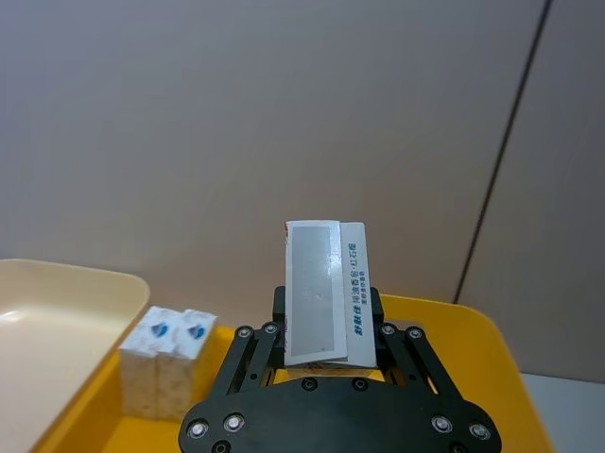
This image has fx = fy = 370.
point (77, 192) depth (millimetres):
429
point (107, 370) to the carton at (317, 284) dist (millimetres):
300
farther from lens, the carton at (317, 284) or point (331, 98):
point (331, 98)
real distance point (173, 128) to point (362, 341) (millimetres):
319
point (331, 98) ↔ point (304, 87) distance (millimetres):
27
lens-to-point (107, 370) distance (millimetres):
349
